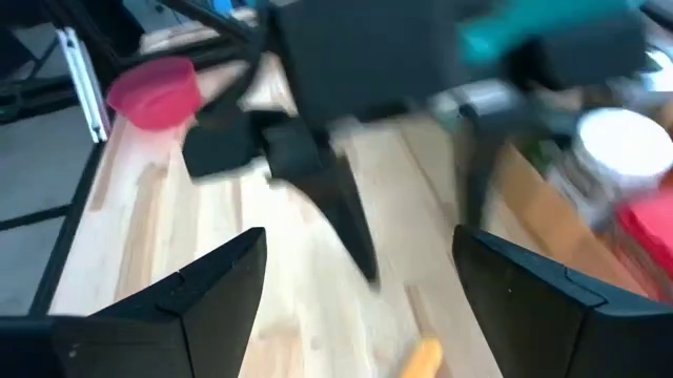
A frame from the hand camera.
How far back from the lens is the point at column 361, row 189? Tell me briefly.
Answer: Approximately 0.343 m.
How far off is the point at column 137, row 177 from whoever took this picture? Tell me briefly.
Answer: Estimated at 0.408 m.
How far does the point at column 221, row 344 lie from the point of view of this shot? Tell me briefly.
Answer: Depth: 0.074 m.
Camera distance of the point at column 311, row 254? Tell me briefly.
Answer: Approximately 0.306 m.
